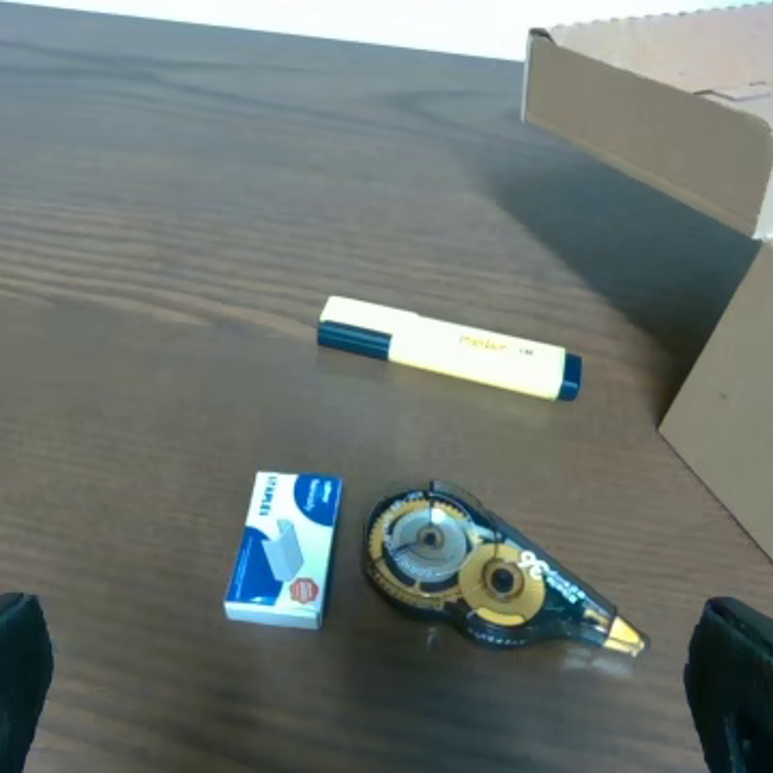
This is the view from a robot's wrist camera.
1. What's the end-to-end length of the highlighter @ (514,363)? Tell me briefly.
Looks like 117 mm.
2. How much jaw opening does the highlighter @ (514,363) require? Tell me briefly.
Probably around 23 mm.
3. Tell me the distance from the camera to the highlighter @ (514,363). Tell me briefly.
About 301 mm.
